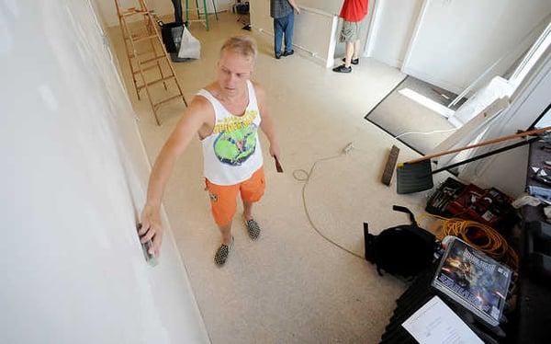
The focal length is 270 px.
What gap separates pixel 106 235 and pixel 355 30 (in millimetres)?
4189

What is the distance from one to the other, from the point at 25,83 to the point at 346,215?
221 centimetres

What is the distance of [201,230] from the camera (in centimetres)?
213

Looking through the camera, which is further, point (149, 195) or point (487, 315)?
point (487, 315)

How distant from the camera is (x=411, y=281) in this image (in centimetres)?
186

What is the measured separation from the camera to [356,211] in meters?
2.32

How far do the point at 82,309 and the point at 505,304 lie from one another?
5.64 feet

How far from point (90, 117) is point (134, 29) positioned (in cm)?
592

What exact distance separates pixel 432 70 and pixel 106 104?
415 cm

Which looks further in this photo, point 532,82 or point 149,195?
point 532,82

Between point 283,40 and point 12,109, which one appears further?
point 283,40

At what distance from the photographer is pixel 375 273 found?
1922 mm

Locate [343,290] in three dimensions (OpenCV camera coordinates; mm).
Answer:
(456, 787, 1825)

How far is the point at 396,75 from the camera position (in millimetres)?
4125

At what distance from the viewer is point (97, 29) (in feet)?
7.65

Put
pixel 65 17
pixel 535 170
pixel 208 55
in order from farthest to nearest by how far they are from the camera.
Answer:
pixel 208 55, pixel 535 170, pixel 65 17

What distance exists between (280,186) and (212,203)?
3.26 ft

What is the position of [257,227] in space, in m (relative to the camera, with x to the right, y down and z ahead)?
(-0.14, 0.43, 2.12)

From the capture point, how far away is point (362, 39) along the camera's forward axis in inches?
176

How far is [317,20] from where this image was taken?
13.2ft

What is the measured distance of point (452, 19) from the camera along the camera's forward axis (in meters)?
3.41

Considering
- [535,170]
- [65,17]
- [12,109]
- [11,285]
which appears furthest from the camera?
[535,170]

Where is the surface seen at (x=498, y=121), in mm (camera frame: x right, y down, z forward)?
(1722, -387, 2117)
